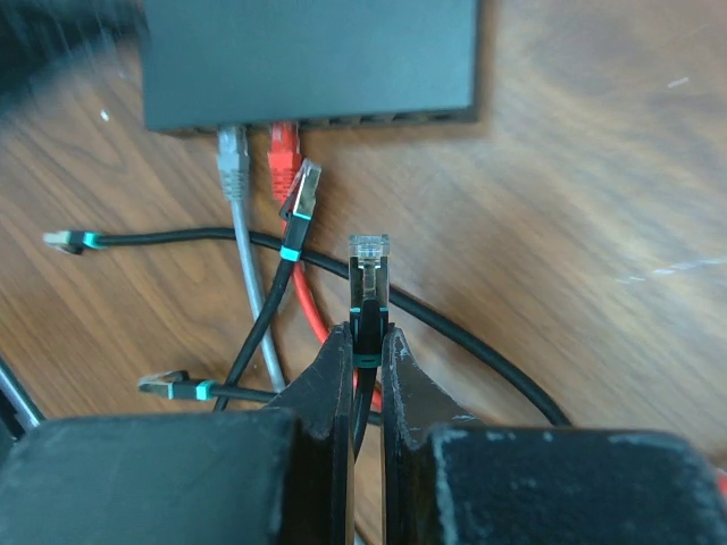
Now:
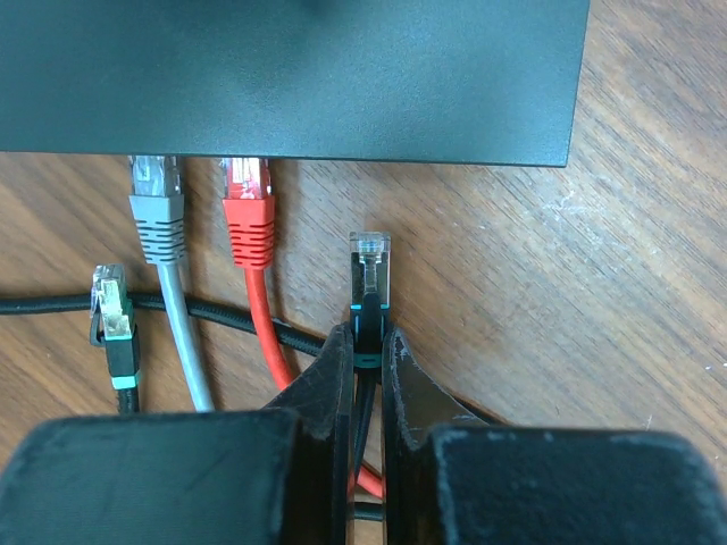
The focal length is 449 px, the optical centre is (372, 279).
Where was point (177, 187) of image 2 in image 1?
[245, 150]
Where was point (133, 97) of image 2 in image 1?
[222, 89]
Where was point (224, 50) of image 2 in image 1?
[272, 58]
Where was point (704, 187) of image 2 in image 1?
[596, 135]
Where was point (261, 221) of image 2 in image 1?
[291, 166]
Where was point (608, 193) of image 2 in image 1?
[526, 143]
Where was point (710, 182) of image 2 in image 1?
[599, 130]
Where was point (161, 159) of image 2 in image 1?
[235, 129]
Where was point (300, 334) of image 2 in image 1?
[315, 257]
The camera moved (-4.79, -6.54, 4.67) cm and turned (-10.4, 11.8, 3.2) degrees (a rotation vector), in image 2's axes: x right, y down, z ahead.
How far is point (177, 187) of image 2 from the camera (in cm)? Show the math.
In image 1: (245, 150)
Lens distortion: small
With the camera's turn undone = (245, 150) rotated by (10.4, -11.8, -3.2) degrees = (111, 50)
Parallax in y = 50 - 187 = -137 px
Pixels from centre = 50 - 279 = -229 px
Depth = (focal length * move down - pixels from centre * move ahead) / parallax = (449 * (-6.54) - (-229) * 4.67) / (-137) = (-2936.46 - (-1069.43)) / (-137) = -1867.03 / (-137) = 13.6 cm
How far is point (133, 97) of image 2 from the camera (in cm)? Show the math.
In image 1: (222, 89)
Lens distortion: small
With the camera's turn undone = (222, 89) rotated by (10.4, -11.8, -3.2) degrees = (70, -31)
Parallax in y = -31 - 97 = -128 px
Pixels from centre = -31 - 279 = -310 px
Depth = (focal length * move down - pixels from centre * move ahead) / parallax = (449 * (-6.54) - (-310) * 4.67) / (-128) = (-2936.46 - (-1447.7)) / (-128) = -1488.76 / (-128) = 11.6 cm
